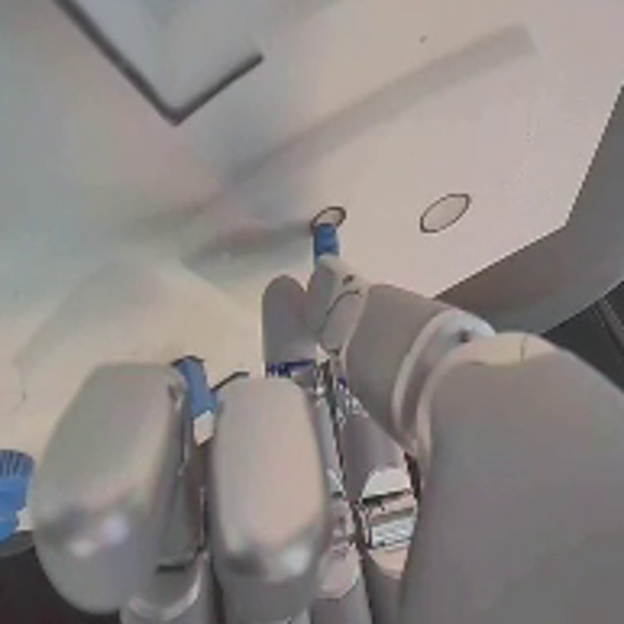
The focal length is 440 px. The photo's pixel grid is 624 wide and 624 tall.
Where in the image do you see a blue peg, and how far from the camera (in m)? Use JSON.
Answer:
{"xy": [324, 231], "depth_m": 0.140}

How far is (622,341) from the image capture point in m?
0.56

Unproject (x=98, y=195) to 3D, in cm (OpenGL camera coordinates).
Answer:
(-5.2, 2.3, -10.4)

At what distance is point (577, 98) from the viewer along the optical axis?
0.455 ft

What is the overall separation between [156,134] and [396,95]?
0.193 ft

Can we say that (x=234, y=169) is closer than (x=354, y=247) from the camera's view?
Yes

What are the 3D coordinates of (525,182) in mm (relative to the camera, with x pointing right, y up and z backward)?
(93, 51, -182)

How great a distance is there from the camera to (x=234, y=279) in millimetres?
153

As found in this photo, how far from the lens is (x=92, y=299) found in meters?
0.13

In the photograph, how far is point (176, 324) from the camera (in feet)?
0.52

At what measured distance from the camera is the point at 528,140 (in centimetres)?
15.3

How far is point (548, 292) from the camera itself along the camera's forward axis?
396 mm

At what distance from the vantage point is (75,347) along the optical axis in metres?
0.14

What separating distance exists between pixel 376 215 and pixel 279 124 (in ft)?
0.18

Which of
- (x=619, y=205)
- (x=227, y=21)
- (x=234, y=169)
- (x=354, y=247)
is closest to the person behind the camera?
(x=227, y=21)

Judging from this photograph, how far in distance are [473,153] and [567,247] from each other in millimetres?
200

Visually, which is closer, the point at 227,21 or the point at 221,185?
the point at 227,21

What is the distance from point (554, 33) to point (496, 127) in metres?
0.04
